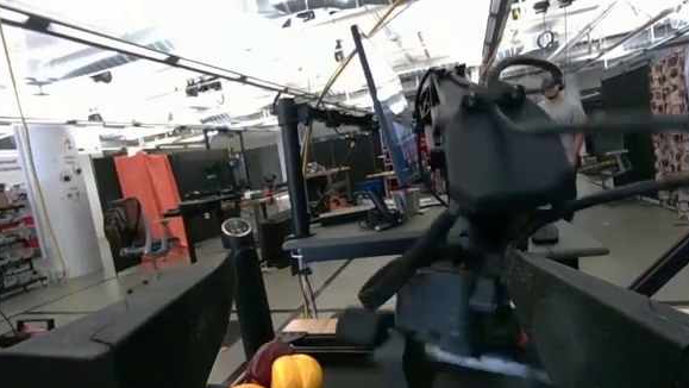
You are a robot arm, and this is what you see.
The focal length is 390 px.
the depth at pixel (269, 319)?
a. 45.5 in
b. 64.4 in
b. 64.4 in
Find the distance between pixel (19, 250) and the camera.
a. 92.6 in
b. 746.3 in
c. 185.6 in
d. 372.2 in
c. 185.6 in
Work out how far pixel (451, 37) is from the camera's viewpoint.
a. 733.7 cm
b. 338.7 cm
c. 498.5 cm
c. 498.5 cm
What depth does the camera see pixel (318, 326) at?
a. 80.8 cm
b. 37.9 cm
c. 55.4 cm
a. 80.8 cm
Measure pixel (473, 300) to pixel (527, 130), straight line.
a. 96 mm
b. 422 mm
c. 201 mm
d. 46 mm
a. 96 mm
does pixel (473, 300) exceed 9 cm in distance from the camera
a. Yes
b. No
a. Yes
